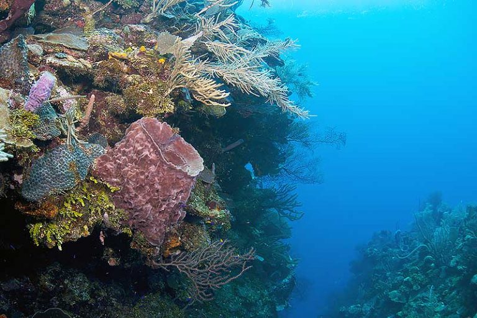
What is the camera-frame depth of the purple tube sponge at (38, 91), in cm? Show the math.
Opposite edges: (48, 71), (32, 112)
True span parallel to the image plane ≈ 34.2 cm
Span in the image = √((48 - 32)² + (112 - 71)²) = 44 px
Focal length ≈ 270 px
Distance from the camera = focal length · true span / span in the image = 270 · 34.2 / 44 = 209.9 cm
